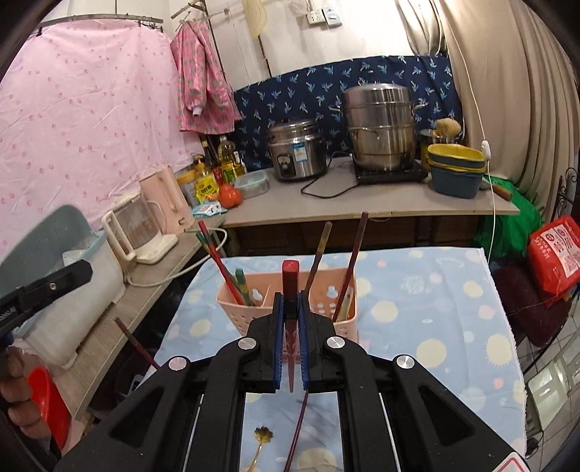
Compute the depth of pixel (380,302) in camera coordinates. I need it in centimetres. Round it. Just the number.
39

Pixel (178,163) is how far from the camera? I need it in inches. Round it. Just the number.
41

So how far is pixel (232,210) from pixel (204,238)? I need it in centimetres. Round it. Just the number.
59

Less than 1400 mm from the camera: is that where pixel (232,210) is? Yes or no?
yes

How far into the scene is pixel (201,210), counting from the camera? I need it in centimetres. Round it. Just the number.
85

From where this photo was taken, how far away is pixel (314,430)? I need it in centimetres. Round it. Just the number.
23

